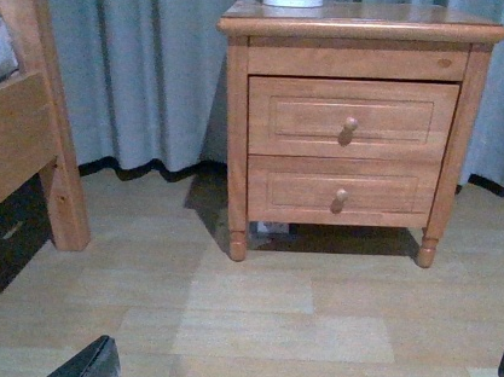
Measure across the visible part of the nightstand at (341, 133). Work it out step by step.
True size ~ 43.8 cm
Opposite edges: (228, 129), (468, 138)
Size in the image = sqrt((468 - 228)**2 + (138 - 129)**2) = 240 px
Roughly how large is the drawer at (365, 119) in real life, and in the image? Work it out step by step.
True size ~ 36.3 cm
Opposite edges: (249, 115), (451, 123)
Size in the image = sqrt((451 - 249)**2 + (123 - 115)**2) = 202 px
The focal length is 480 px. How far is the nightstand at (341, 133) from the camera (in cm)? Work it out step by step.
Distance = focal length * true size / size in the image = 480 * 43.8 / 240 = 87.6 cm
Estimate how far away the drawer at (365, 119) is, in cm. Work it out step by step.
Distance = focal length * true size / size in the image = 480 * 36.3 / 202 = 86.3 cm
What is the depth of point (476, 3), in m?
1.042
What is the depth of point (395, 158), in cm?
90.2
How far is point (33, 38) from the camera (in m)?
0.787
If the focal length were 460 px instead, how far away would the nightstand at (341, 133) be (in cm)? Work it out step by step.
Distance = focal length * true size / size in the image = 460 * 43.8 / 240 = 84.0 cm
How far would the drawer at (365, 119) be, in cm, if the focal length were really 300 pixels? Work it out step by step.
Distance = focal length * true size / size in the image = 300 * 36.3 / 202 = 53.9 cm
